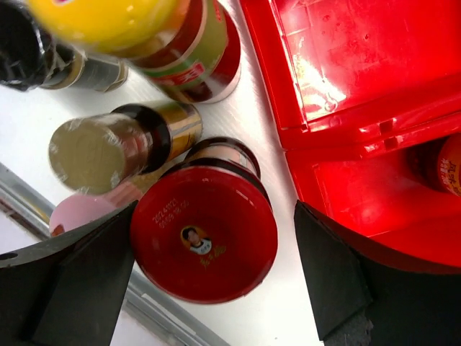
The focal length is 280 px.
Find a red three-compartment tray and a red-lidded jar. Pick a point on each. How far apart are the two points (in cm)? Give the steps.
Red three-compartment tray: pixel (362, 73), depth ≈ 22.6 cm
Red-lidded jar: pixel (204, 227), depth ≈ 12.4 cm
Gap across the image ≈ 15.9 cm
Depth gap = 22.6 - 12.4 = 10.2 cm
Total distance = sqrt(gap across the image^2 + depth gap^2) = sqrt(15.9^2 + 10.2^2) = 18.9 cm
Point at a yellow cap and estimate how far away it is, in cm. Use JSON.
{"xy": [101, 25], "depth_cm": 5.3}
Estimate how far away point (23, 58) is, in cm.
13.4
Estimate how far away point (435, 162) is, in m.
0.200
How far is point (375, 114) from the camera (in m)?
0.184
